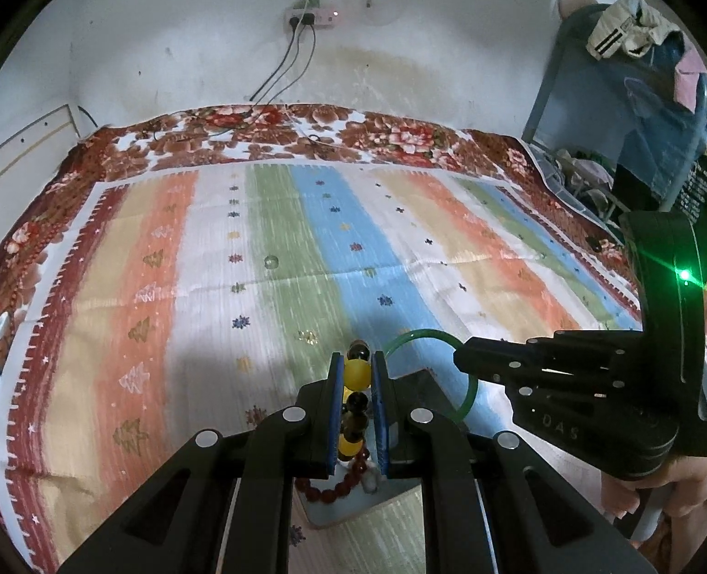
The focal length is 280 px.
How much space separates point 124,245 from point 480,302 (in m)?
0.599

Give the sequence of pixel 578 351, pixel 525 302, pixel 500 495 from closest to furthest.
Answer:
pixel 500 495 < pixel 578 351 < pixel 525 302

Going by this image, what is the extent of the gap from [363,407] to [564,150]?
1910 millimetres

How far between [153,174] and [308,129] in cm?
52.4

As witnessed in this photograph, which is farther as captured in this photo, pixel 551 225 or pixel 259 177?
pixel 551 225

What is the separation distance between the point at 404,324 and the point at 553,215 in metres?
0.912

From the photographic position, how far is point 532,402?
0.100 m

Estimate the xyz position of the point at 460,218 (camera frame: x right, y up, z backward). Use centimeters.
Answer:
(24.8, 16.0, -61.5)

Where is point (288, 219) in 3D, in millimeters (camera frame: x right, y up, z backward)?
(-115, 120, -482)

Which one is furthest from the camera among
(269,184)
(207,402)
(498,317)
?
(269,184)

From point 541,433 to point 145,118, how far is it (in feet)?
4.268

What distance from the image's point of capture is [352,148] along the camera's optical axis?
83.0 cm

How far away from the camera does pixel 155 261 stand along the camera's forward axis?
0.349m

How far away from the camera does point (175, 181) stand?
0.521 metres

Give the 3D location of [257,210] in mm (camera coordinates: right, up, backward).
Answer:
(-178, 142, -487)

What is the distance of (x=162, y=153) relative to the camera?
61.0 cm

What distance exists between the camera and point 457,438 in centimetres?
6.4

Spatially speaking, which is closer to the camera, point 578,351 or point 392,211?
point 578,351

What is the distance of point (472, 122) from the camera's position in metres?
1.099

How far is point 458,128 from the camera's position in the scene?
3.636ft

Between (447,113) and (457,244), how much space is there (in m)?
0.897

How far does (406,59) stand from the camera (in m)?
0.843

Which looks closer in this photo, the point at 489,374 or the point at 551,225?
the point at 489,374
